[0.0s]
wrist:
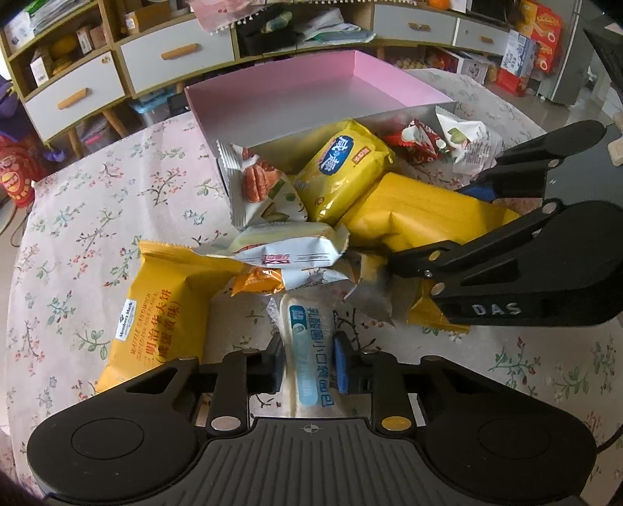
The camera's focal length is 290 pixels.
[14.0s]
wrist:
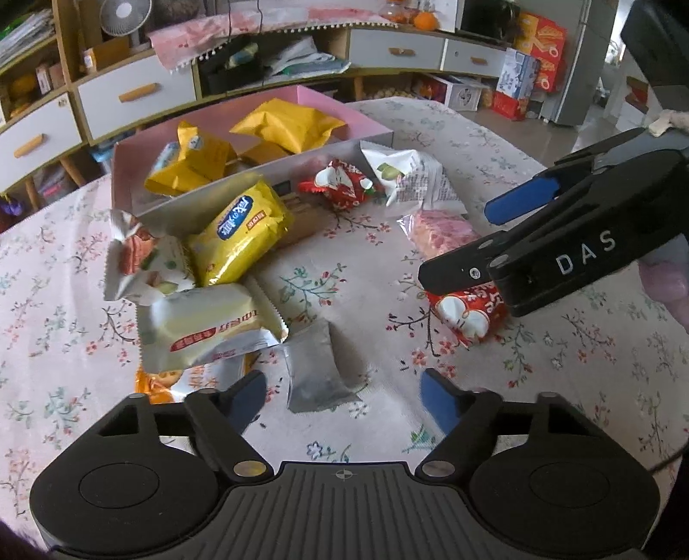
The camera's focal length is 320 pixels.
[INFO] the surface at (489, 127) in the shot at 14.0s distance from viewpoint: 126 cm.
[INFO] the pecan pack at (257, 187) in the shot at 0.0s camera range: 16 cm.
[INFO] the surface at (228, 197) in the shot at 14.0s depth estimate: 22 cm.
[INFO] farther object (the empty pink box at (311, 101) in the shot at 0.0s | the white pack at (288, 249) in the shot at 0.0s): The empty pink box.
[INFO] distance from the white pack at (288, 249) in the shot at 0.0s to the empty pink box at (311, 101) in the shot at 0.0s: 26 cm.
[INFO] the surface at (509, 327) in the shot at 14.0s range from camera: 20 cm.
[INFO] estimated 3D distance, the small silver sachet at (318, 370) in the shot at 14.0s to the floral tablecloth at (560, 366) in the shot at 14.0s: 16 cm.
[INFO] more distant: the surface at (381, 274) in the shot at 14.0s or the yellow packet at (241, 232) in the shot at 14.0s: The surface at (381, 274) in the shot at 14.0s.
